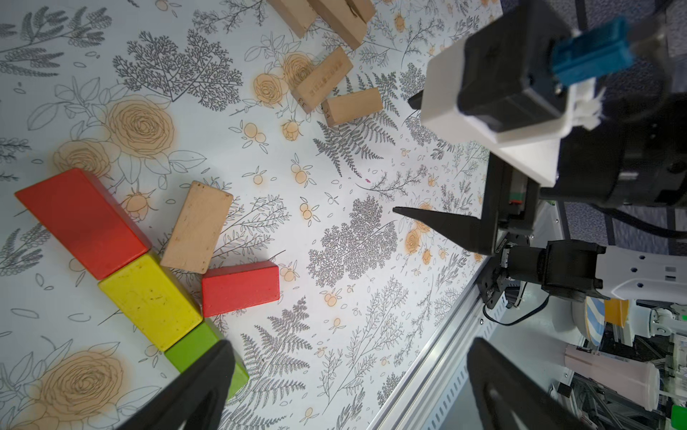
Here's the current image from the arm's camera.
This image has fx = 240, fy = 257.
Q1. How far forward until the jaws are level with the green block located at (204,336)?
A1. Projected onto the approach axis, the distance from the fingertips to the green block located at (204,336) comes to 0.058 m.

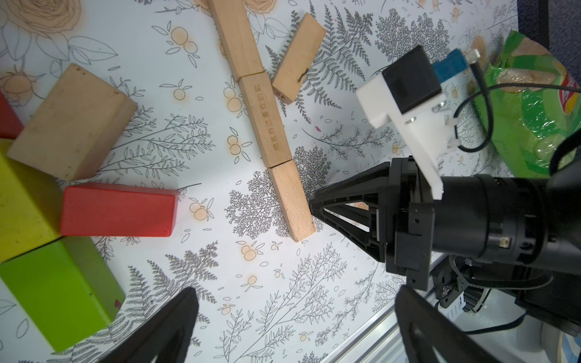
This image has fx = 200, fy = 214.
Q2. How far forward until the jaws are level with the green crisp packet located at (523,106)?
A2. Projected onto the approach axis, the distance from the fingertips to the green crisp packet located at (523,106) comes to 0.231 m.

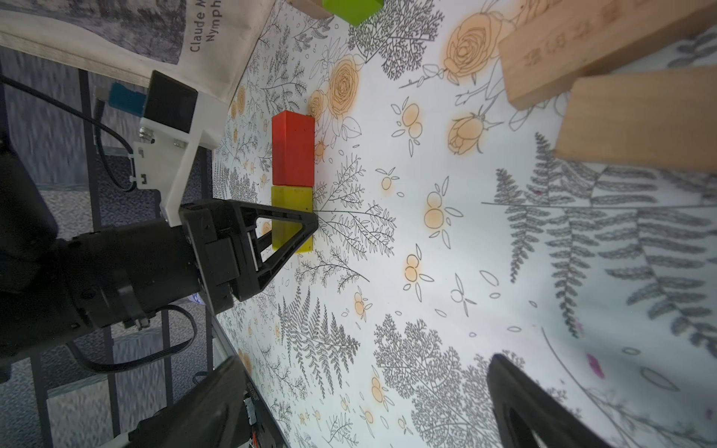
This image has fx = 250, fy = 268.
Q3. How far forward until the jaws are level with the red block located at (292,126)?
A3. Projected onto the approach axis, the distance from the fingertips to the red block located at (292,126) comes to 0.170 m.

